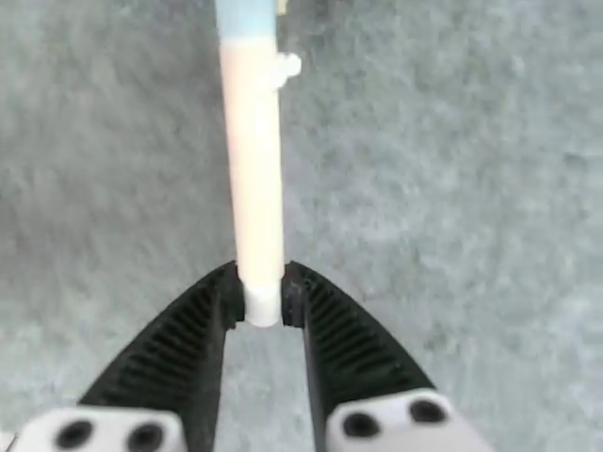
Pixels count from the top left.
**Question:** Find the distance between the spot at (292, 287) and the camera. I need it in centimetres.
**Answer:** 12.3

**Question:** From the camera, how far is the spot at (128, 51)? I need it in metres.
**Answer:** 0.124

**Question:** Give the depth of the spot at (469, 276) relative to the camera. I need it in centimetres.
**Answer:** 15.2

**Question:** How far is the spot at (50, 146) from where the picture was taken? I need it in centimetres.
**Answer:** 14.0

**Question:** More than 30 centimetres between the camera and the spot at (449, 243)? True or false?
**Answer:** False

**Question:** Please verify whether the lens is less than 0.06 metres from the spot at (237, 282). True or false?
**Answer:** False

